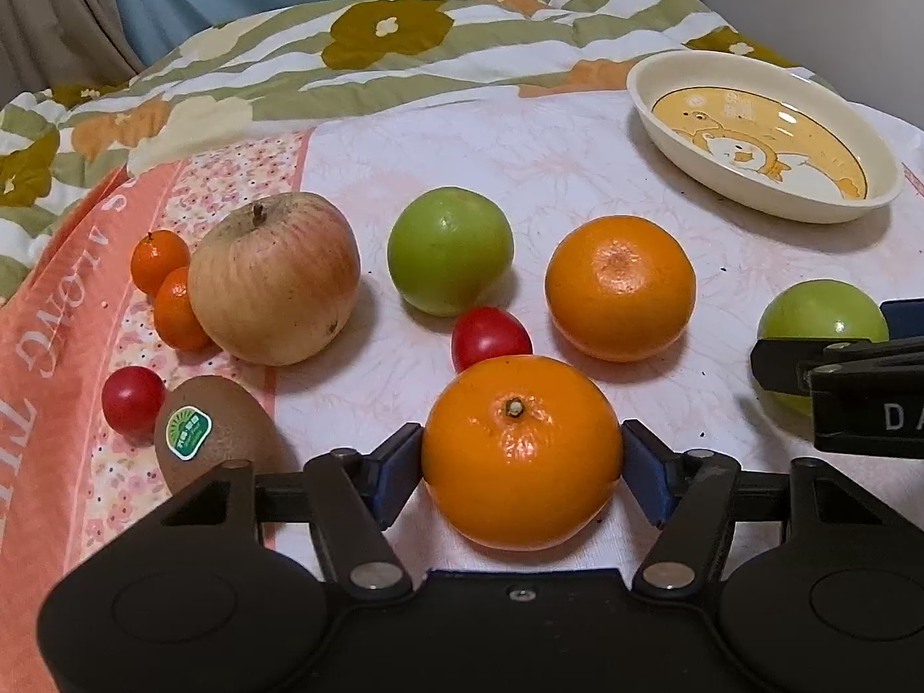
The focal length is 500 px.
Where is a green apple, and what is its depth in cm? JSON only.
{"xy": [452, 238], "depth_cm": 18.8}
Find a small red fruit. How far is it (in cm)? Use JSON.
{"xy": [485, 331], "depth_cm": 18.1}
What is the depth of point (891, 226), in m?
0.261
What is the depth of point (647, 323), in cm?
17.4
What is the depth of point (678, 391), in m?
0.191
